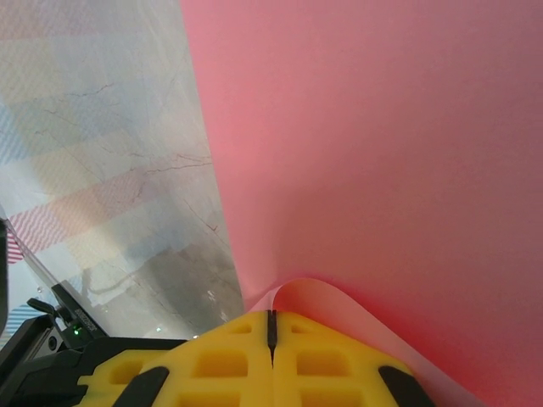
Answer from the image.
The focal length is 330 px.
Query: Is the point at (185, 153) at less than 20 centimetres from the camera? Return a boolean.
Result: true
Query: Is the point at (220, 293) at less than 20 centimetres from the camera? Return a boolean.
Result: true
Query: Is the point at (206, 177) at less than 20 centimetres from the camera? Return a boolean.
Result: true
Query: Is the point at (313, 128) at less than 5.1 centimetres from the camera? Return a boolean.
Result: false
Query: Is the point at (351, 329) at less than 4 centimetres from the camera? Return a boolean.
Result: false
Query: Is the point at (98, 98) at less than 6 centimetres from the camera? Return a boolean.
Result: false
